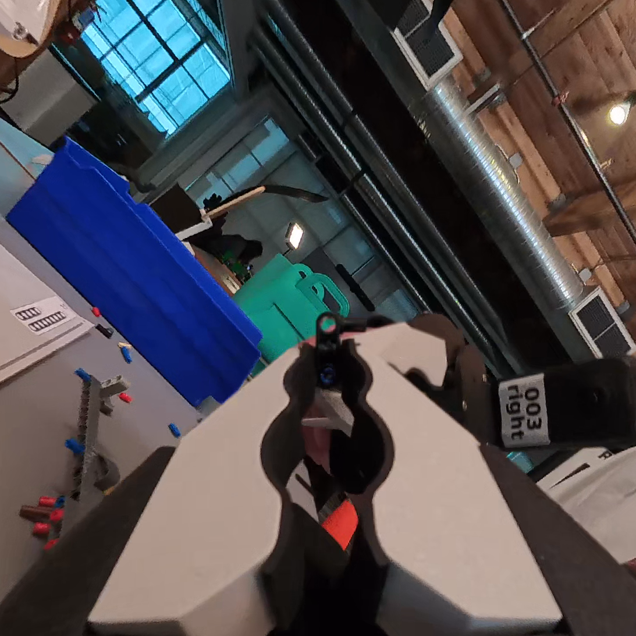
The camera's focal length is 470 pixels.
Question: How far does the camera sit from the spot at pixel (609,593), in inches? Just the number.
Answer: 2.4

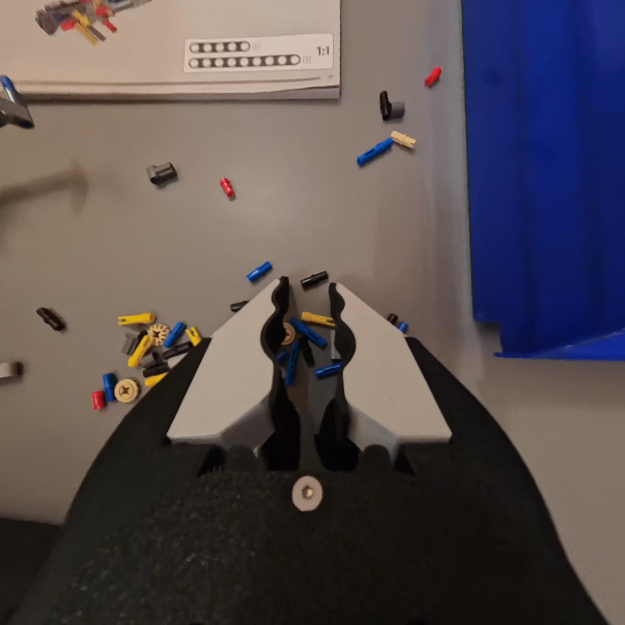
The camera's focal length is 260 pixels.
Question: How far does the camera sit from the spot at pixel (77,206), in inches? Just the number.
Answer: 6.5

